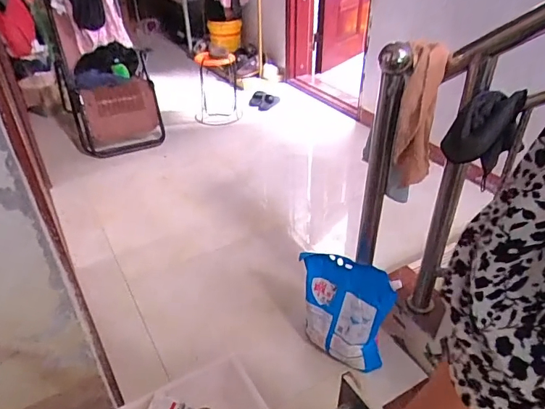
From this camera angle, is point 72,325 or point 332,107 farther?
point 332,107

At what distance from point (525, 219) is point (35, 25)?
2.639 m

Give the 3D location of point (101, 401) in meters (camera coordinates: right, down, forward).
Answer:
(-0.253, 0.291, 0.643)

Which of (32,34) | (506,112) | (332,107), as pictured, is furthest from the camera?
(332,107)

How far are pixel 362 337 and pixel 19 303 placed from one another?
104.4cm

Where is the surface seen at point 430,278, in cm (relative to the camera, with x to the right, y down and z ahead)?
(48.3, 22.6, 132.6)

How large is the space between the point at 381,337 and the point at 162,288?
798mm

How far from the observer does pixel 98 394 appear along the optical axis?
0.634 m

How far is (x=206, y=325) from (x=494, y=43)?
47.83 inches

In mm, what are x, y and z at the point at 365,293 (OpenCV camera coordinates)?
(280, 267, 1309)

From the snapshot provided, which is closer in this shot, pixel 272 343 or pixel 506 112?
pixel 506 112

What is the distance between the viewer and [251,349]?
59.03 inches

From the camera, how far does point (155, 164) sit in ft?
7.758

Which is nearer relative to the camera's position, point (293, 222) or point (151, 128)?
point (293, 222)

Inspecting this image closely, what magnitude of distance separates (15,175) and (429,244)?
112.8cm

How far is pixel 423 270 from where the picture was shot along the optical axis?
4.355 ft

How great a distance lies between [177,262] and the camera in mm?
1877

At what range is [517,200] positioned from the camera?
226mm

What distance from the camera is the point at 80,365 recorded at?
0.584 meters

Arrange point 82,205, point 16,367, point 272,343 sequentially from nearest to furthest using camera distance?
point 16,367 → point 272,343 → point 82,205

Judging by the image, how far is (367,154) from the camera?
4.088 ft

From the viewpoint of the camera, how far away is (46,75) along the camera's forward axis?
2510mm

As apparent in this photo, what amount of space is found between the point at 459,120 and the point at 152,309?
115.8cm
